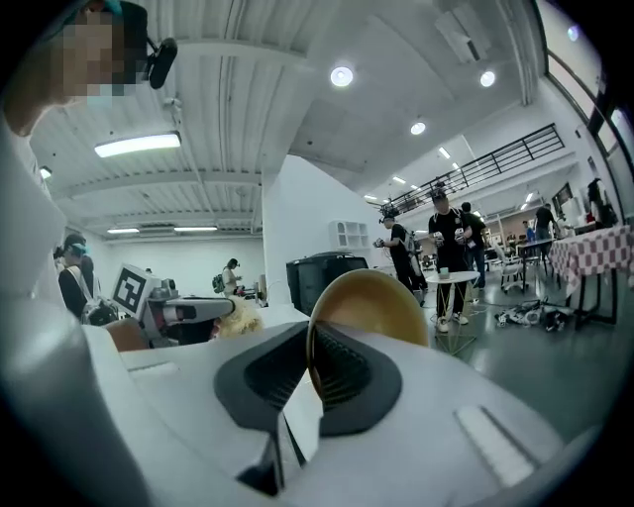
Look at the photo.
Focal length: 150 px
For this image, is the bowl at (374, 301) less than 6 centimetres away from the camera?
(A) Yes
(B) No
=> (B)
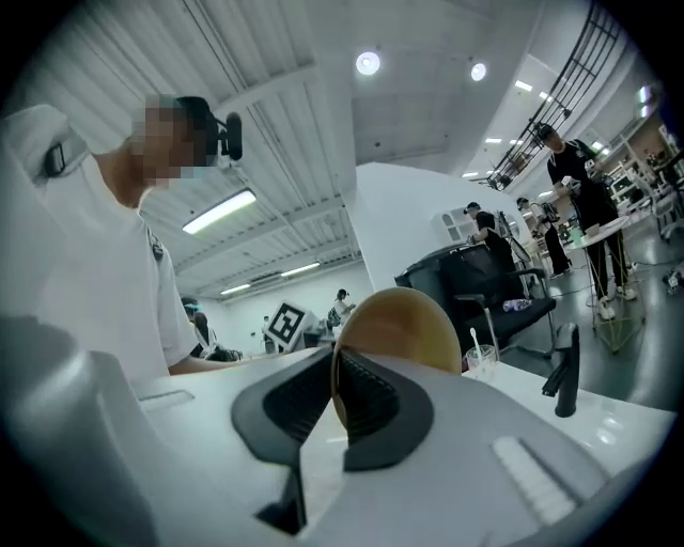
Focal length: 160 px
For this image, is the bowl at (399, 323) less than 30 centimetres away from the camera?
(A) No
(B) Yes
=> (B)
